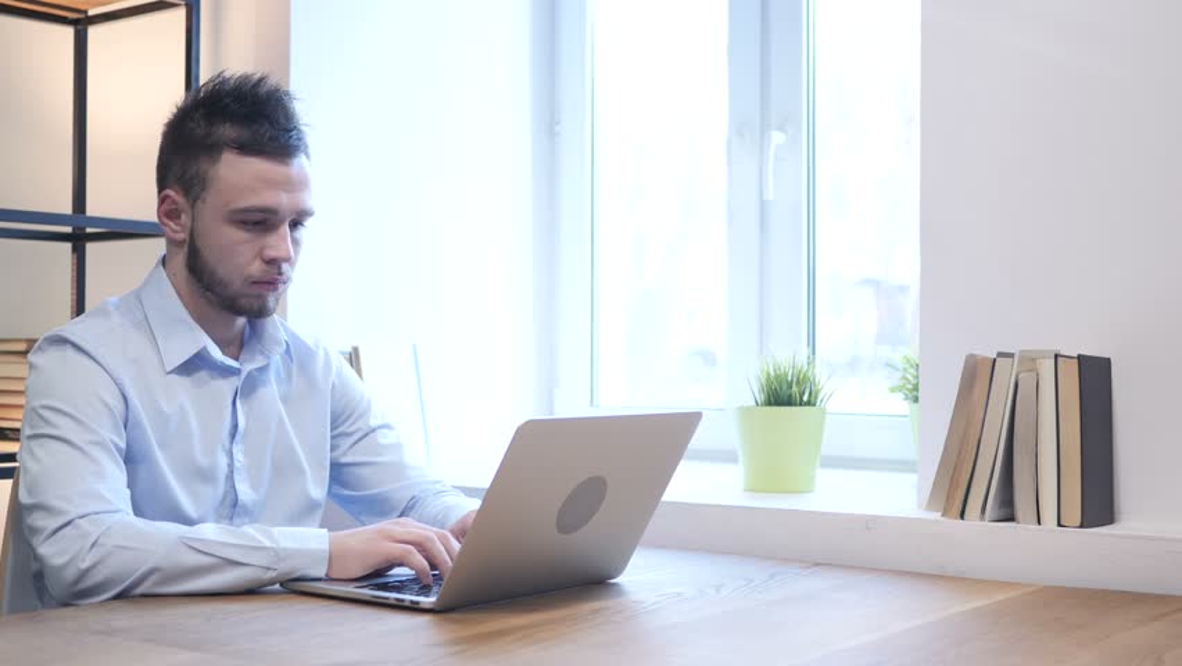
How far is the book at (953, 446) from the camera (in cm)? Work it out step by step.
Edges: (985, 355), (941, 514)
Physical span: about 20.3 cm
Span in pixels = sqrt((985 - 941)^2 + (514 - 355)^2) = 165 px
Focal length: about 2540 px
Depth = focal length * physical span / span in pixels = 2540 * 20.3 / 165 = 312.5 cm
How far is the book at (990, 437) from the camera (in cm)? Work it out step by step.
Edges: (998, 352), (992, 520)
Physical span: about 20.3 cm
Span in pixels = sqrt((998 - 992)^2 + (520 - 352)^2) = 168 px
Depth = focal length * physical span / span in pixels = 2540 * 20.3 / 168 = 306.9 cm
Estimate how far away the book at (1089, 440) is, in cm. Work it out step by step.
Edges: (1084, 354), (1087, 528)
Physical span: about 20.7 cm
Span in pixels = sqrt((1087 - 1084)^2 + (528 - 354)^2) = 174 px
Depth = focal length * physical span / span in pixels = 2540 * 20.7 / 174 = 302.2 cm
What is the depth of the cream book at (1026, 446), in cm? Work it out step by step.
Edges: (1023, 369), (1025, 524)
Physical span: about 18.7 cm
Span in pixels = sqrt((1025 - 1023)^2 + (524 - 369)^2) = 155 px
Depth = focal length * physical span / span in pixels = 2540 * 18.7 / 155 = 306.4 cm
